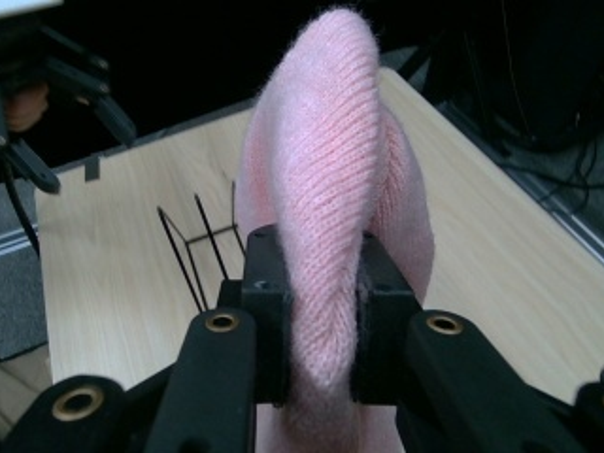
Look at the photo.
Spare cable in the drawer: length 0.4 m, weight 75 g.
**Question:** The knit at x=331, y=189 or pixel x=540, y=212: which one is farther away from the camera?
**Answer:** Pixel x=540, y=212.

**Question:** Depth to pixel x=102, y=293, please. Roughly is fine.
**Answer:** ~47 centimetres.

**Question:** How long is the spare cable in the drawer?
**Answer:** 0.4 m

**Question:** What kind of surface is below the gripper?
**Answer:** It is a light wood-look tabletop.

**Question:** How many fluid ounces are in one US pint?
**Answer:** 16 fluid ounces

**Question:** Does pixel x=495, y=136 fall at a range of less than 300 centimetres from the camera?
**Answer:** Yes.

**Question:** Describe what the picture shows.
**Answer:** A pink knitted item is held between the black jaws of a gripper, with a thin black wire frame standing on the pale table behind it and part of another black device at the upper left.

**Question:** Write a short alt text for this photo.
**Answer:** A black gripper holds up a pink knitted item above a light wood-look table with a black wire frame on it.

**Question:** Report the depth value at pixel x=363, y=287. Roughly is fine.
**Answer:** ~8 centimetres.

